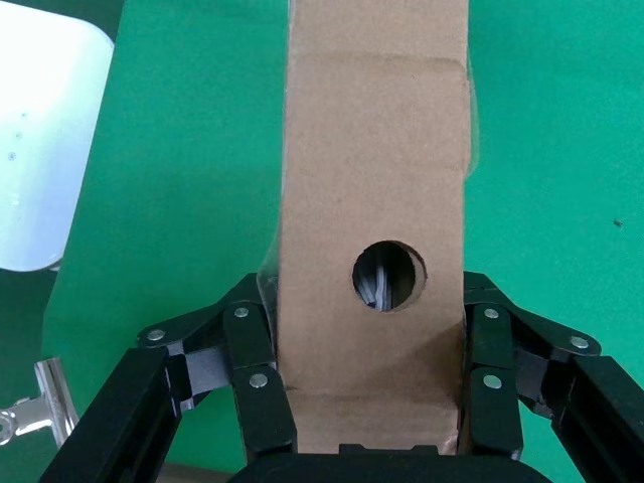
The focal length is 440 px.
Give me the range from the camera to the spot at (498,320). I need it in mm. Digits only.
114
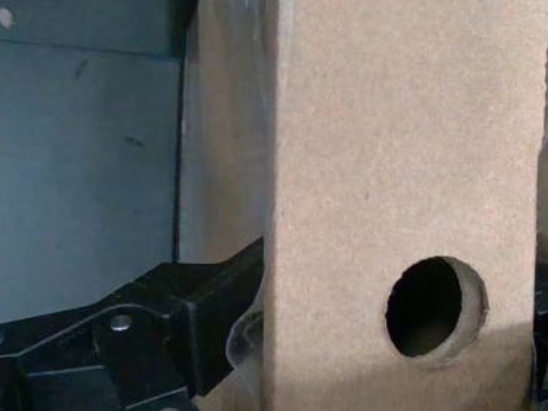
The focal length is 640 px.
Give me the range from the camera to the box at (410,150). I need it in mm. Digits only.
107
